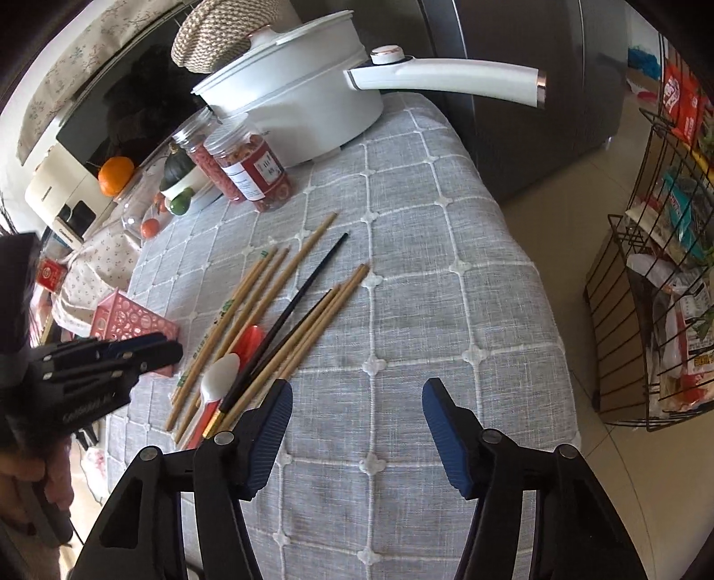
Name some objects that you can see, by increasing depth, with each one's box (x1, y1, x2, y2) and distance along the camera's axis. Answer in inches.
1. black chopstick: [219, 232, 349, 415]; 8.5 in
2. wooden chopstick: [278, 264, 369, 379]; 8.6 in
3. glass jar: [204, 113, 292, 211]; 8.8 in
4. wooden chopstick: [221, 286, 340, 428]; 8.9 in
5. wooden chopstick: [174, 248, 289, 442]; 8.9 in
6. glass jar: [173, 107, 245, 202]; 9.1 in
7. wooden chopstick: [164, 248, 277, 431]; 9.6 in
8. wooden chopstick: [228, 212, 337, 352]; 10.0 in
9. dark green squash: [160, 142, 195, 191]; 12.5 in
10. red tomato: [141, 218, 160, 239]; 16.1 in

